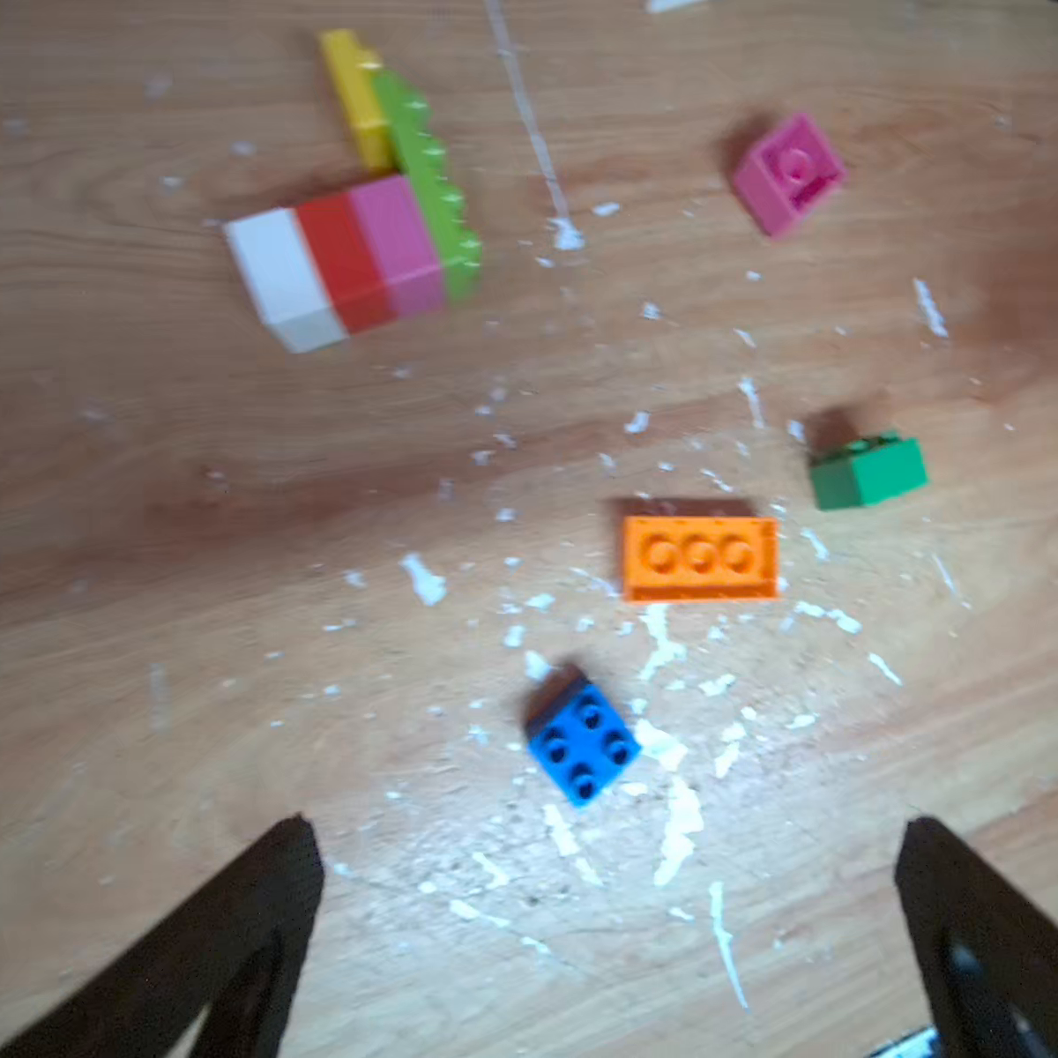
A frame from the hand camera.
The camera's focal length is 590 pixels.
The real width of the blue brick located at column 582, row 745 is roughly 31 mm.
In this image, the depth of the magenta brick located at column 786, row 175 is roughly 243 mm.
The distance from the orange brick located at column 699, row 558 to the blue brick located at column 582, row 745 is 81 mm.
